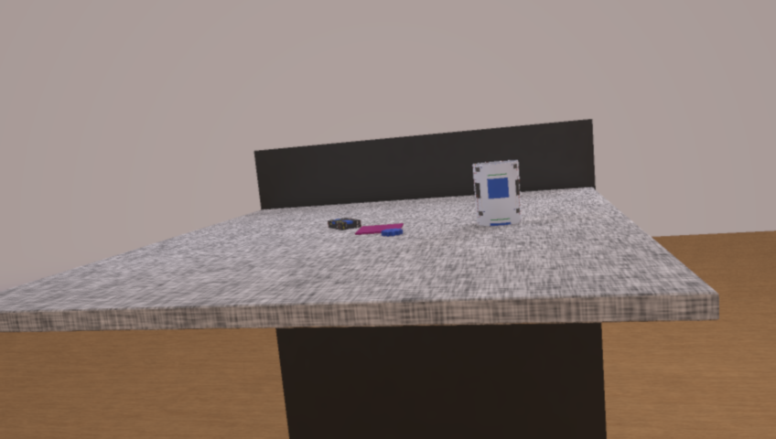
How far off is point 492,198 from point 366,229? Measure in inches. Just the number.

10.4

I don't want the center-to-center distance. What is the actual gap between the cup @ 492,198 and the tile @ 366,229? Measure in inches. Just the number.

6.0

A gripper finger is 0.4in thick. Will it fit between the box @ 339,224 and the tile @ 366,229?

yes

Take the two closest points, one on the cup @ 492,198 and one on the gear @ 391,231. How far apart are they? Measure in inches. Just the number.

5.9

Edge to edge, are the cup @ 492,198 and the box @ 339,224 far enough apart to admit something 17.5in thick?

no

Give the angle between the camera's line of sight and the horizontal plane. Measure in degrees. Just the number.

8

